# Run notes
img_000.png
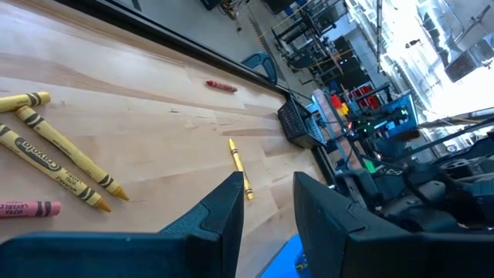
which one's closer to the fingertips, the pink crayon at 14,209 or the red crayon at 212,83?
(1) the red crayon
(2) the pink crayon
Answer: 2
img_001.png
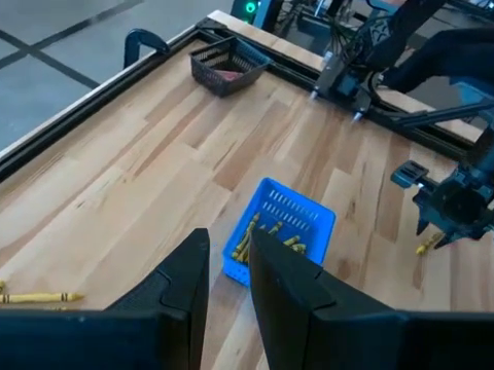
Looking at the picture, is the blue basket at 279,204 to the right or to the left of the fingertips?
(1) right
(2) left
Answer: 1
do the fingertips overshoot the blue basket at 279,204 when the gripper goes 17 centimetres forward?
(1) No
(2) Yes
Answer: 1
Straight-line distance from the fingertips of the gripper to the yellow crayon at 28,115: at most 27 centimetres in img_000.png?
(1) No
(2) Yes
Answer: 2
